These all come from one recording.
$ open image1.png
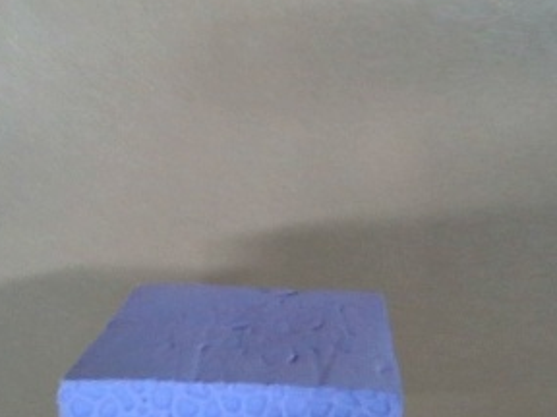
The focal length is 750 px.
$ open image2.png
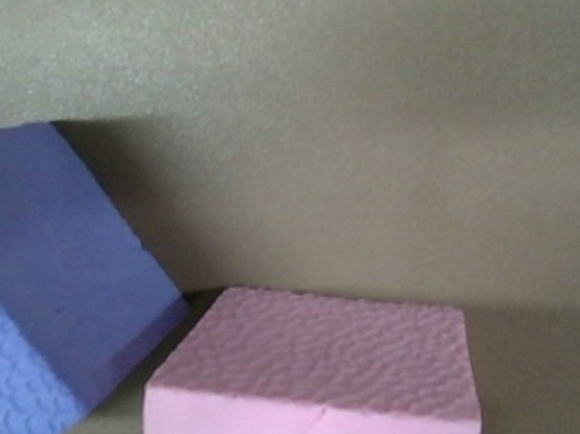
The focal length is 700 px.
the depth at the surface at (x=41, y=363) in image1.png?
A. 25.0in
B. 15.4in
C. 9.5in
C
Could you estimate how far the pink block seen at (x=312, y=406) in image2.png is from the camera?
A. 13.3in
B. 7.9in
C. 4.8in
C
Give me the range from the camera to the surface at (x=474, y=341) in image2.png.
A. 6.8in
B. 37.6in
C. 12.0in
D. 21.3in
A
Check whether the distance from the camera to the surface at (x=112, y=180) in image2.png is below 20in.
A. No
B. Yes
B
